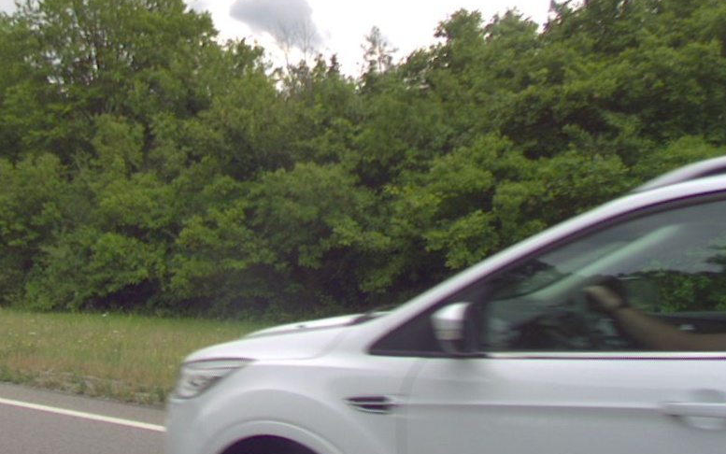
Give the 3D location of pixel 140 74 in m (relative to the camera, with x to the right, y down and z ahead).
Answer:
(-6.87, -4.66, 28.37)

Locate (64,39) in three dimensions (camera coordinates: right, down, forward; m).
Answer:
(-9.39, -5.85, 28.49)

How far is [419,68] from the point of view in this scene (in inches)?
895

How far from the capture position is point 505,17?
23.6 metres

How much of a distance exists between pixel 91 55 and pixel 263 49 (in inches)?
262

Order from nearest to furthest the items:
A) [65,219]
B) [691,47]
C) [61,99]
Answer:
1. [691,47]
2. [65,219]
3. [61,99]

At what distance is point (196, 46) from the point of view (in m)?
27.1

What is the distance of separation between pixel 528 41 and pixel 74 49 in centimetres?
1442

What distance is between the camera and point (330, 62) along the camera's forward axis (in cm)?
2383

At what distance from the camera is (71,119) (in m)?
31.2

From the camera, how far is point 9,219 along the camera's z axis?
77.7ft

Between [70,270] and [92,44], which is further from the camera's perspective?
[92,44]

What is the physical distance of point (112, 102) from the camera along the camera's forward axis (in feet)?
90.8

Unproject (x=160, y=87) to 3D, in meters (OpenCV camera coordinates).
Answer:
(-6.08, -4.12, 27.70)

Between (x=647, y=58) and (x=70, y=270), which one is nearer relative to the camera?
(x=647, y=58)

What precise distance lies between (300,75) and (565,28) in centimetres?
664

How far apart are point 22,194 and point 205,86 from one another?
5981mm

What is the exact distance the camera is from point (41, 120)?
89.1ft

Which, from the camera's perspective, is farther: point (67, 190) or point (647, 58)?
point (67, 190)

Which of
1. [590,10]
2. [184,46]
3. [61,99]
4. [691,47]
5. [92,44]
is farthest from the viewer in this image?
[92,44]

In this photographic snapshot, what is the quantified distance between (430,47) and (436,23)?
157cm

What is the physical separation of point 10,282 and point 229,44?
30.4 feet

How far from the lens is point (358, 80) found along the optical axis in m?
25.1
